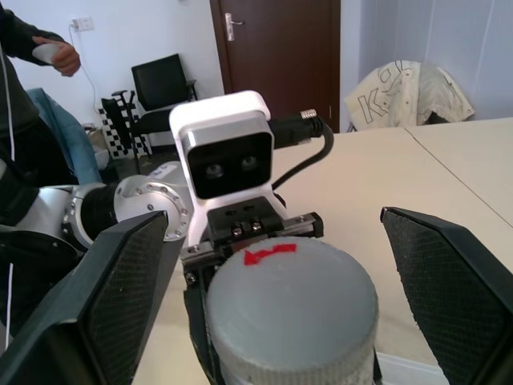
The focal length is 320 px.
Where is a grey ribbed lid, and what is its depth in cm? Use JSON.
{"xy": [292, 316], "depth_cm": 7.9}
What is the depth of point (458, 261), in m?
0.07
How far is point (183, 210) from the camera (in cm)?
25.2
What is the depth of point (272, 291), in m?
0.09
